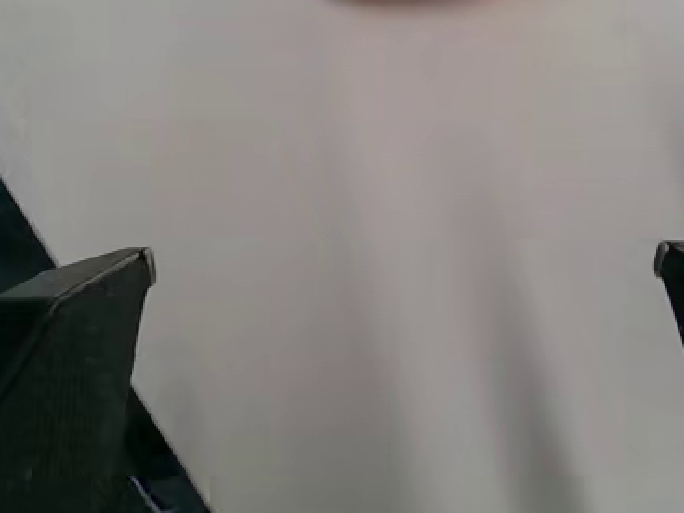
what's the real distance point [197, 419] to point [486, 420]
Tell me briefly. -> Around 7.5 cm.
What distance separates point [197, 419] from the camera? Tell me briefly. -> 19.8 cm from the camera.
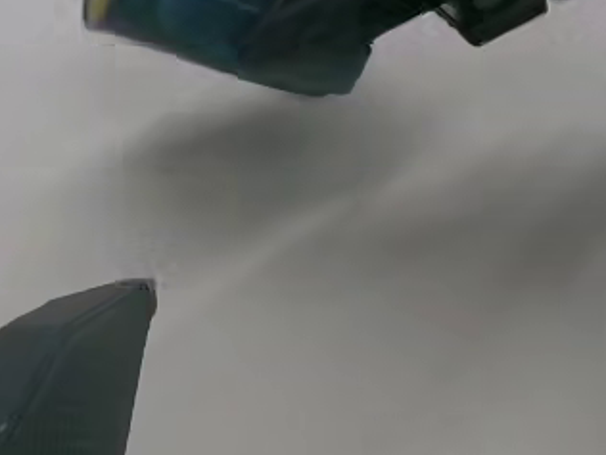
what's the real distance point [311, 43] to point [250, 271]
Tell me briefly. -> Around 9.5 cm.
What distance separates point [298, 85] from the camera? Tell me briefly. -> 29.1 cm from the camera.
